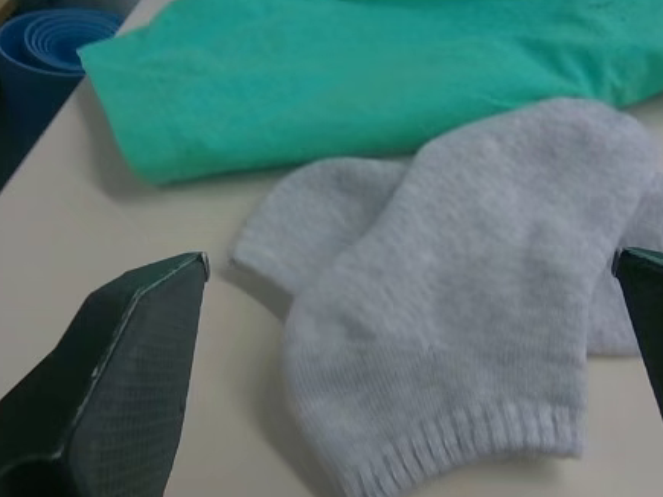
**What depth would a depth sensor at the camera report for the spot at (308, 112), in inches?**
About 9.7 in.

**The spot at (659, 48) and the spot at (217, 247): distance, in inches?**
About 8.1 in.

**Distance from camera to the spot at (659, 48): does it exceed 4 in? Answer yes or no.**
Yes.

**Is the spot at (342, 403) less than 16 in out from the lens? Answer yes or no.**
Yes.

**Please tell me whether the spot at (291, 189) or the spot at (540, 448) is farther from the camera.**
The spot at (291, 189).

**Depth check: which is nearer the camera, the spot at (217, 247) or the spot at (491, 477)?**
The spot at (491, 477).

